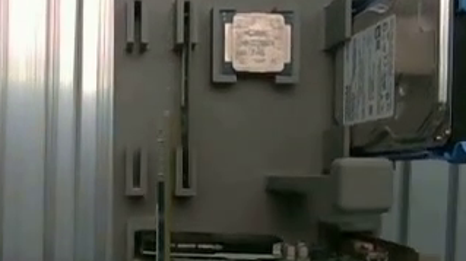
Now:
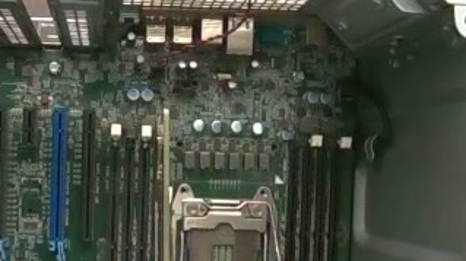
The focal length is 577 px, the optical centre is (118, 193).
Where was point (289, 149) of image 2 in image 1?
out of view
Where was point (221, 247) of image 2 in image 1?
out of view
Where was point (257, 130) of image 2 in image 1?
out of view
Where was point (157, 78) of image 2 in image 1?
out of view
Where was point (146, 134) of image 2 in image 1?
out of view
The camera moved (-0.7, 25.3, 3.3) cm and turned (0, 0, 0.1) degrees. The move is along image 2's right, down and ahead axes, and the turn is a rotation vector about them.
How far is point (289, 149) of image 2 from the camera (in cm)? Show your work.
Match in image 1: out of view, so can't triangulate
Depth ~ 40.3 cm
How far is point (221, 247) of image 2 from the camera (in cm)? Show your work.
Match in image 1: out of view, so can't triangulate
Depth ~ 40.2 cm
